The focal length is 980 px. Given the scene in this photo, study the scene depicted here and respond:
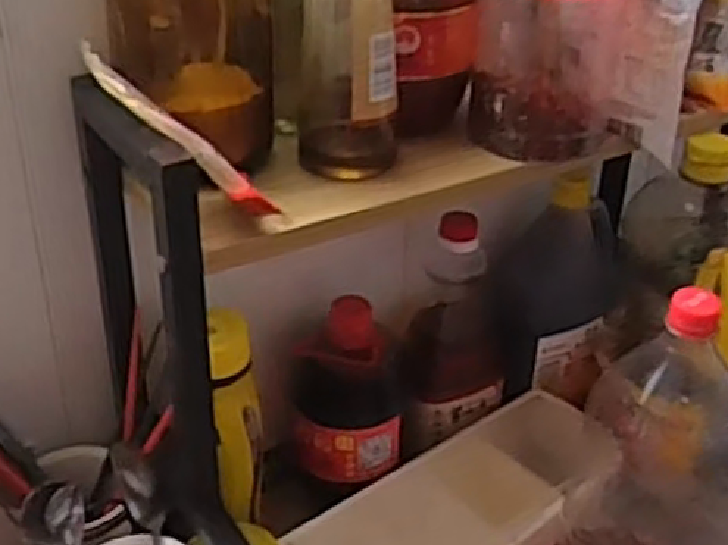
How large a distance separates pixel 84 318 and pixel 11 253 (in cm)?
6.5

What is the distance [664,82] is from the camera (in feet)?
2.122

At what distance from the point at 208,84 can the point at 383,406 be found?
305 millimetres

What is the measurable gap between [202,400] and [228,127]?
164 millimetres

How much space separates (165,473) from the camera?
64.7 centimetres

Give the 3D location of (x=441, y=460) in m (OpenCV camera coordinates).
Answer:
(0.063, 0.152, 0.785)

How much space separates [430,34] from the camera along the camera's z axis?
627 mm

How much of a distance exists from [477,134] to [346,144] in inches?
3.82

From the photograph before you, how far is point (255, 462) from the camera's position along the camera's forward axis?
718 mm

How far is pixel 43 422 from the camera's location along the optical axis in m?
0.730

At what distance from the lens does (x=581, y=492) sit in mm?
666

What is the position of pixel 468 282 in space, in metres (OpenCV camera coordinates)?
(0.087, 0.009, 0.805)

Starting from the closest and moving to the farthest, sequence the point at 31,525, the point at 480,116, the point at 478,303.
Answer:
1. the point at 31,525
2. the point at 480,116
3. the point at 478,303

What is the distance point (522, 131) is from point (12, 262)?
0.351 meters

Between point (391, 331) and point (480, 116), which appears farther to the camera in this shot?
point (391, 331)

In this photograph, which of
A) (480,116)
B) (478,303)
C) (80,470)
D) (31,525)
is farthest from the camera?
(478,303)

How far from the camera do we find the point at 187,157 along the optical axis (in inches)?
19.96

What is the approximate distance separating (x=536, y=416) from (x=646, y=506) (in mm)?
196

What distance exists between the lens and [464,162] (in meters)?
0.635

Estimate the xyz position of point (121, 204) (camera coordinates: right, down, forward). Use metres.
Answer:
(-0.155, -0.043, 0.632)

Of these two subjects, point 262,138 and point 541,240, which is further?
point 541,240

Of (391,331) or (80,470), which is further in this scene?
(391,331)

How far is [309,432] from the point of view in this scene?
767 millimetres
